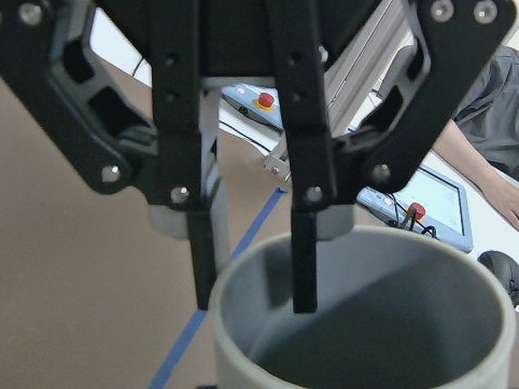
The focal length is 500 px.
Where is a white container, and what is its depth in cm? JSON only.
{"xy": [412, 314], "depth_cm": 18.1}
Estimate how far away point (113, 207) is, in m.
0.471
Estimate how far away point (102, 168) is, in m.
0.131
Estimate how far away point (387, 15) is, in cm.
51.5
